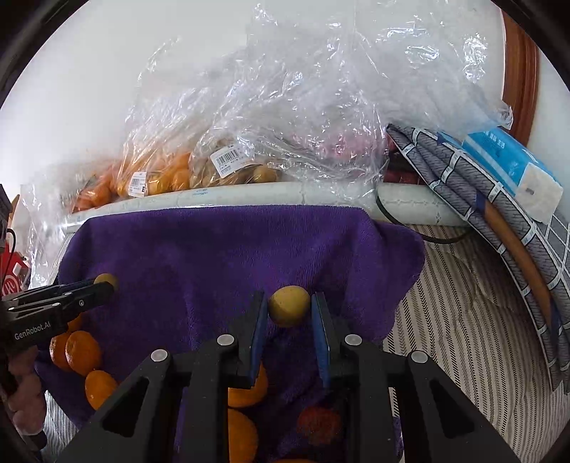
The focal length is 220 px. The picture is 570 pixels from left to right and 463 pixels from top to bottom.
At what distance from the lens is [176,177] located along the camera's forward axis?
0.239m

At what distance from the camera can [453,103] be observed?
85 millimetres

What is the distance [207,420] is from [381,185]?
0.656 feet

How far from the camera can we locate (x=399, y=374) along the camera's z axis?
62mm

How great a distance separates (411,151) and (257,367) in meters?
0.205

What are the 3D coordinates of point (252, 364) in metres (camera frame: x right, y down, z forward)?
(-0.013, 0.044, 0.070)

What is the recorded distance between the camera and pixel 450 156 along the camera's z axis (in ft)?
0.430

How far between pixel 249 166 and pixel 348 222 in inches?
5.04

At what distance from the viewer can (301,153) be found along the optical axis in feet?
0.599

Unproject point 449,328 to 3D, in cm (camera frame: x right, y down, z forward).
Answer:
(11.5, 6.2, 11.8)

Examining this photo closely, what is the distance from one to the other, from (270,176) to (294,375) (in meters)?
0.177

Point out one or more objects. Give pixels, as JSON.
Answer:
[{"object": "folded checked cloth", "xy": [499, 228]}, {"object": "blue tissue pack", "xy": [509, 167]}]

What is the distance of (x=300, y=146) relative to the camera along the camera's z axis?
0.605 feet

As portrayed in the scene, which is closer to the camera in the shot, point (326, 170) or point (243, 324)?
point (243, 324)

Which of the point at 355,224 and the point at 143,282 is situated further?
the point at 143,282

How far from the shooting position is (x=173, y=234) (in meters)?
0.181

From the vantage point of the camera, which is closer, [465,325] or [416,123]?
[465,325]

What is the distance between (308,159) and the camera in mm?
179
